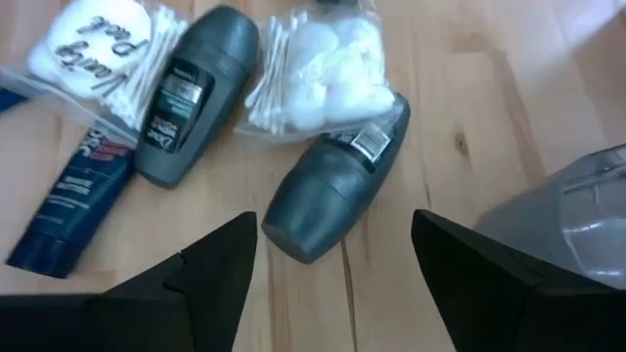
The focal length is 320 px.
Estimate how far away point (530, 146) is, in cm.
20.1
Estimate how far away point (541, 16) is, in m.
0.231
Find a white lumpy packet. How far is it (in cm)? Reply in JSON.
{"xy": [90, 68], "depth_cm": 18.9}
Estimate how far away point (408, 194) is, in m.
0.193
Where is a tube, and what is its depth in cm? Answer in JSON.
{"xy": [94, 179], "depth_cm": 18.2}
